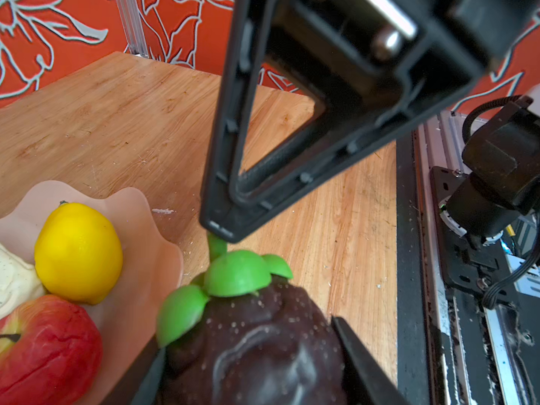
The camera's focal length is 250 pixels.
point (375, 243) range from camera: 13.0 inches
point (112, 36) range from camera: 23.7 inches
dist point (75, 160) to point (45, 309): 10.7 inches
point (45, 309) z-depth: 7.0 inches
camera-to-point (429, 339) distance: 10.8 inches
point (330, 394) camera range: 2.6 inches
